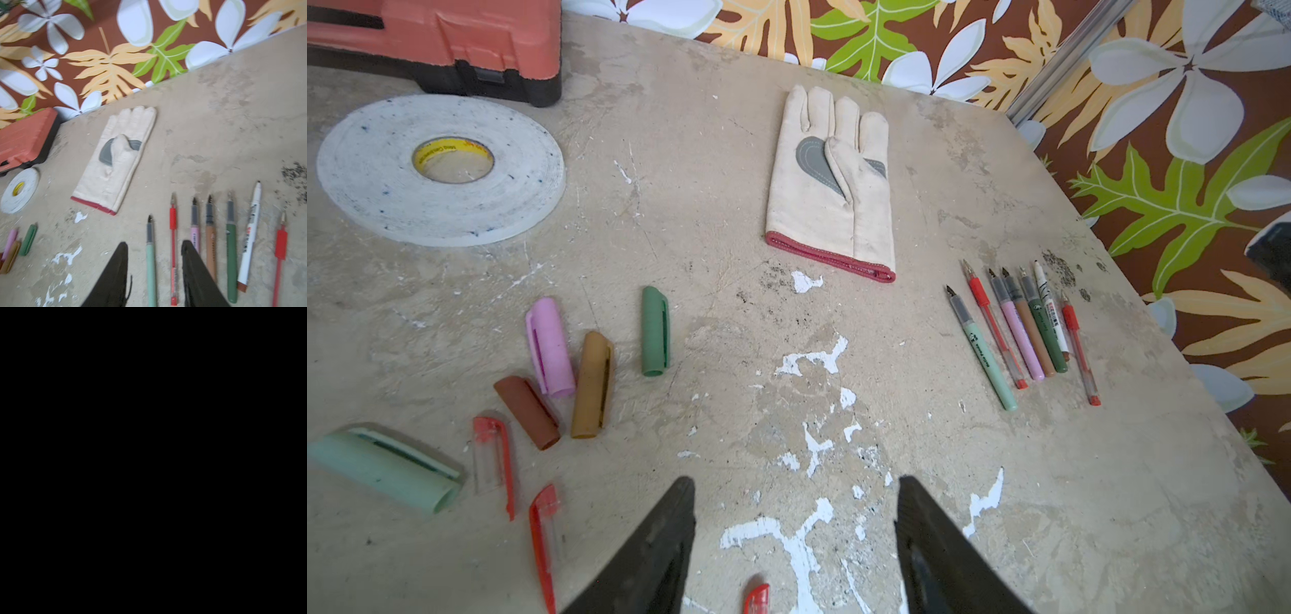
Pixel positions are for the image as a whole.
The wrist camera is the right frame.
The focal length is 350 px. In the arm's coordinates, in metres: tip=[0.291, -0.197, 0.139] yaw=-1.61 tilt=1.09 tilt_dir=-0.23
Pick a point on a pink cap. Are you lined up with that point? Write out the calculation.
Pink cap: pixel (550, 345)
Spot straight below the gripper: (717, 528)
Error right in the image ~ -0.107 m
Error up in the image ~ 0.082 m
Image right, in the arm's axes = (cos(yaw), sin(yaw)) = (cos(-1.61), sin(-1.61)) = (-0.039, -0.999)
Image up, in the arm's axes = (-sin(yaw), cos(yaw)) = (0.999, -0.039)
Move = error right * image right + error up * image up = -0.107 * (-0.039, -0.999) + 0.082 * (0.999, -0.039) = (0.086, 0.104) m
Goal = tip + move = (0.291, -0.197) + (0.086, 0.104) = (0.377, -0.093) m
Length of the move = sqrt(0.086**2 + 0.104**2) = 0.135 m
Lined up (within 0.02 m)? 0.135 >= 0.02, so no
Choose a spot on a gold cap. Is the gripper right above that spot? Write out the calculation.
Gold cap: pixel (593, 385)
Spot straight below the gripper: (717, 528)
Error right in the image ~ -0.081 m
Error up in the image ~ 0.064 m
Image right, in the arm's axes = (cos(yaw), sin(yaw)) = (cos(-1.61), sin(-1.61)) = (-0.039, -0.999)
Image up, in the arm's axes = (-sin(yaw), cos(yaw)) = (0.999, -0.039)
Move = error right * image right + error up * image up = -0.081 * (-0.039, -0.999) + 0.064 * (0.999, -0.039) = (0.067, 0.078) m
Goal = tip + move = (0.291, -0.197) + (0.067, 0.078) = (0.358, -0.119) m
Length of the move = sqrt(0.067**2 + 0.078**2) = 0.103 m
Lined up (within 0.02 m)? 0.103 >= 0.02, so no
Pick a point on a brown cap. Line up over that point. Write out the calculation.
Brown cap: pixel (527, 405)
Spot straight below the gripper: (717, 528)
Error right in the image ~ -0.107 m
Error up in the image ~ 0.050 m
Image right, in the arm's axes = (cos(yaw), sin(yaw)) = (cos(-1.61), sin(-1.61)) = (-0.039, -0.999)
Image up, in the arm's axes = (-sin(yaw), cos(yaw)) = (0.999, -0.039)
Move = error right * image right + error up * image up = -0.107 * (-0.039, -0.999) + 0.050 * (0.999, -0.039) = (0.054, 0.105) m
Goal = tip + move = (0.291, -0.197) + (0.054, 0.105) = (0.345, -0.092) m
Length of the move = sqrt(0.054**2 + 0.105**2) = 0.118 m
Lined up to begin with (within 0.02 m)? 0.118 >= 0.02, so no
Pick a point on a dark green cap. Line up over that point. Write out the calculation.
Dark green cap: pixel (656, 331)
Spot straight below the gripper: (717, 528)
Error right in the image ~ -0.054 m
Error up in the image ~ 0.100 m
Image right, in the arm's axes = (cos(yaw), sin(yaw)) = (cos(-1.61), sin(-1.61)) = (-0.039, -0.999)
Image up, in the arm's axes = (-sin(yaw), cos(yaw)) = (0.999, -0.039)
Move = error right * image right + error up * image up = -0.054 * (-0.039, -0.999) + 0.100 * (0.999, -0.039) = (0.102, 0.050) m
Goal = tip + move = (0.291, -0.197) + (0.102, 0.050) = (0.393, -0.147) m
Length of the move = sqrt(0.102**2 + 0.050**2) = 0.114 m
Lined up to begin with (within 0.02 m)? 0.114 >= 0.02, so no
